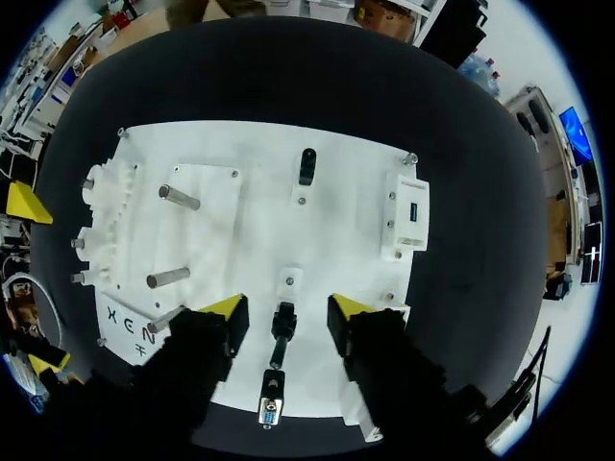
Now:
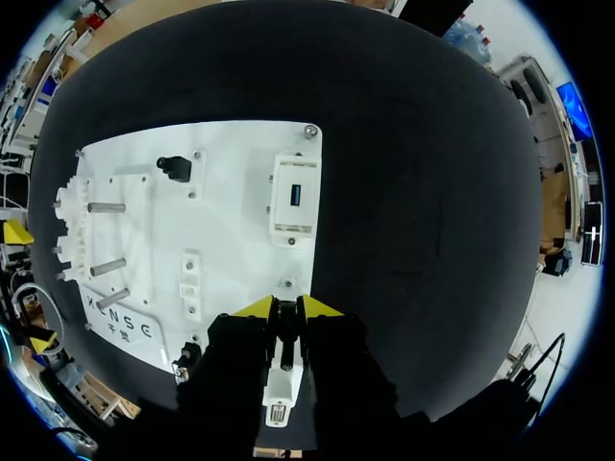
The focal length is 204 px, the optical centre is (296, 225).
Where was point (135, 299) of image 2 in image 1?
hidden
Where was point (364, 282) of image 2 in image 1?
[438, 292]
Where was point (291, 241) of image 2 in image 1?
[398, 255]
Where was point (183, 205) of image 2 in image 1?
[287, 210]
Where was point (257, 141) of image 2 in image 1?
[366, 159]
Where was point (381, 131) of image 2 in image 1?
[450, 165]
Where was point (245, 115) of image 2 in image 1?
[349, 132]
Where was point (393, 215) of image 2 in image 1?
[458, 235]
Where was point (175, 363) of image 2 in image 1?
[264, 396]
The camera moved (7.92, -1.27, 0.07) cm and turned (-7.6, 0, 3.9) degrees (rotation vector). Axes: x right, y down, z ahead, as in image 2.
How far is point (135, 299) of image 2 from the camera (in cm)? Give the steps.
Same point in image 1: hidden, so can't triangulate
Depth by eye ~ 13.9 cm
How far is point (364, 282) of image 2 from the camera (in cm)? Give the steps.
Same point in image 1: (438, 292)
Lens distortion: too large to triangulate
Depth by eye ~ 15.1 cm
